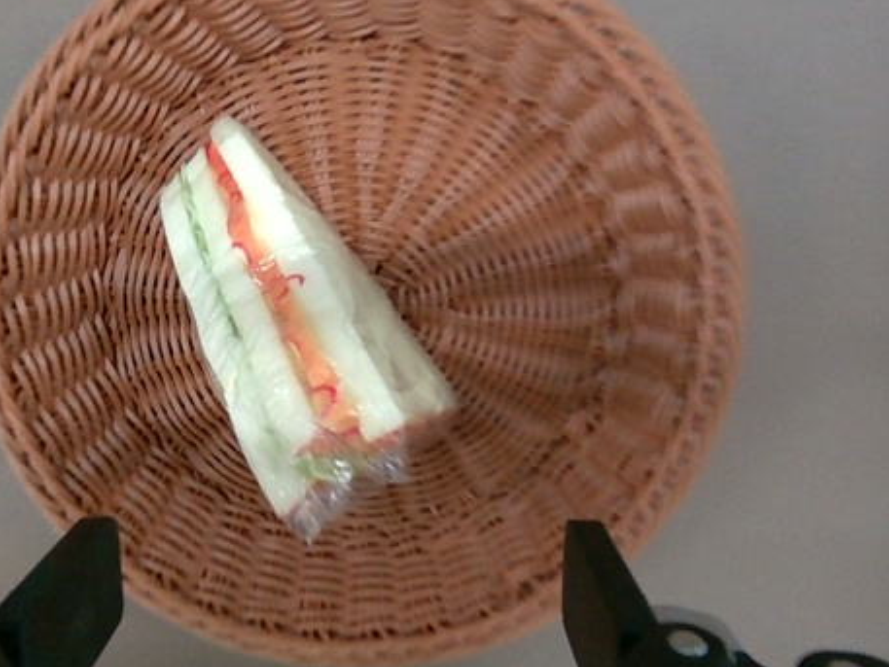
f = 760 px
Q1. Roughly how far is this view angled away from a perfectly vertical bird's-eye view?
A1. About 15 deg

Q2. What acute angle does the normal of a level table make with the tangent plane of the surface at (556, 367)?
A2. About 86 deg

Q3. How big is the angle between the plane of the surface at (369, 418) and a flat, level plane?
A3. About 22 deg

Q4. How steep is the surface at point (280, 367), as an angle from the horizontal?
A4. About 45 deg

